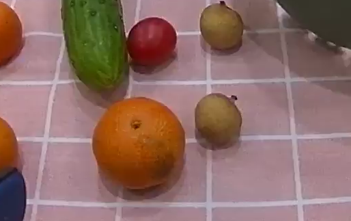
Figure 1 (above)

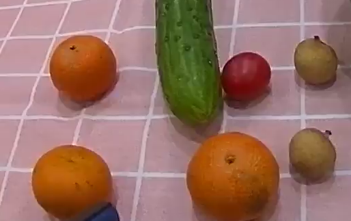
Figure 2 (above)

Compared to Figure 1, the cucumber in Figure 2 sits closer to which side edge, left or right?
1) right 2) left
1)
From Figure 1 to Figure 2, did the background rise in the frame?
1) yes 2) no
2)
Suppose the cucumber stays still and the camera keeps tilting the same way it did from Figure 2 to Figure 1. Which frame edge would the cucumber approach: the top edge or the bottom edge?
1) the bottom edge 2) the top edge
2)
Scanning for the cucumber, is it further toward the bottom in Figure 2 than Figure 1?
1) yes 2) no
1)
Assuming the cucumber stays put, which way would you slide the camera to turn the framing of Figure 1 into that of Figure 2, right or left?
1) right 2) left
2)
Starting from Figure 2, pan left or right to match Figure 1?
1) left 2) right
2)
